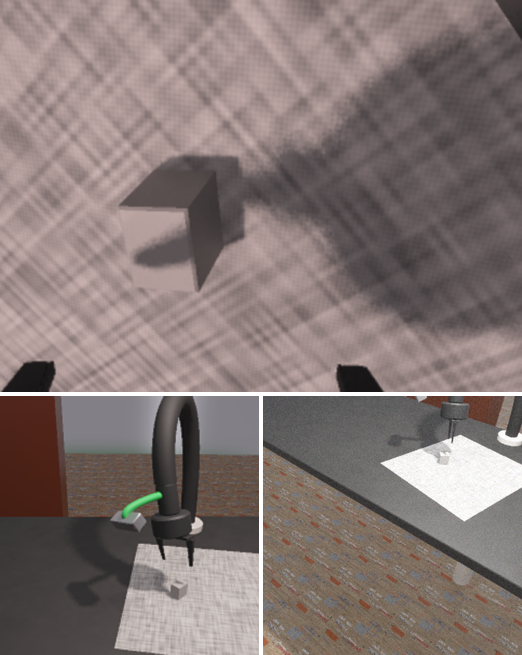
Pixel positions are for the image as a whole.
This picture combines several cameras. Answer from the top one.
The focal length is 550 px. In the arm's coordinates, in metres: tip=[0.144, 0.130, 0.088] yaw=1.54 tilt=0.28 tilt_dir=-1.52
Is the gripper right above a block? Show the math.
Block: at (172, 229)
Spot straight below the gripper: (251, 247)
Gap right in the picture ≈ -0.018 m
Gap up in the picture ≈ 0.019 m
Picture right, in the arm's axes = (cos(yaw), sin(yaw)) = (cos(1.54), sin(1.54)) = (0.031, 1.000)
Picture up, in the arm's axes = (-sin(yaw), cos(yaw)) = (-1.000, 0.031)
Move = gap right × picture right + gap up × picture up = -0.018 × (0.031, 1.000) + 0.019 × (-1.000, 0.031) = (-0.020, -0.017) m
Target = tip + move = (0.144, 0.130) + (-0.020, -0.017) = (0.124, 0.113) m
Distance to move = √((-0.020)² + (-0.017)²) = 0.026 m
Lined up (within 0.02 m)? 0.026 ≥ 0.02, so no
